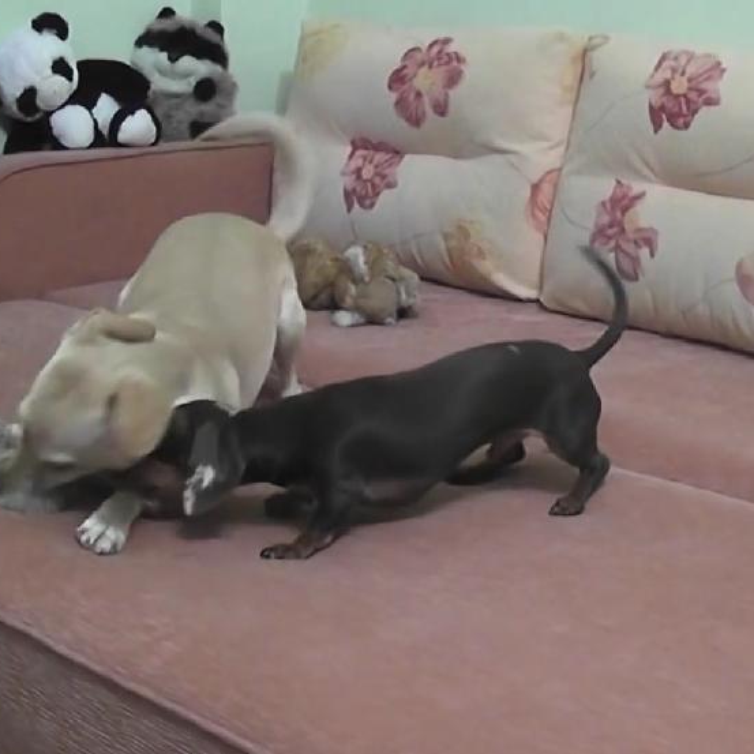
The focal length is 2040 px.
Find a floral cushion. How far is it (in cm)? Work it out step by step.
Pixel: (438, 142)
Opposite edges: (299, 57), (547, 210)
Size in pixels = √((547 - 299)² + (210 - 57)²) = 291 px
True size ≈ 66.3 cm
Distance from the camera = focal length · true size / size in pixels = 2040 · 66.3 / 291 = 464.8 cm
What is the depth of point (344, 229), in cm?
480.3
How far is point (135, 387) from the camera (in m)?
3.22
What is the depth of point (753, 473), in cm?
348.8
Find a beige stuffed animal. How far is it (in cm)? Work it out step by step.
Pixel: (355, 282)
Opposite edges: (291, 258), (417, 302)
Size in pixels = √((417 - 291)² + (302 - 258)²) = 133 px
True size ≈ 28.5 cm
Distance from the camera = focal length · true size / size in pixels = 2040 · 28.5 / 133 = 437.1 cm
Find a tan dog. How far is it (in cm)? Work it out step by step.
Pixel: (161, 348)
Opposite edges: (6, 487), (312, 184)
Size in pixels = √((312 - 6)² + (487 - 184)²) = 431 px
True size ≈ 73.0 cm
Distance from the camera = focal length · true size / size in pixels = 2040 · 73.0 / 431 = 345.5 cm
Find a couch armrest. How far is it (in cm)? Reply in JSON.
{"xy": [97, 209], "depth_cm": 459.9}
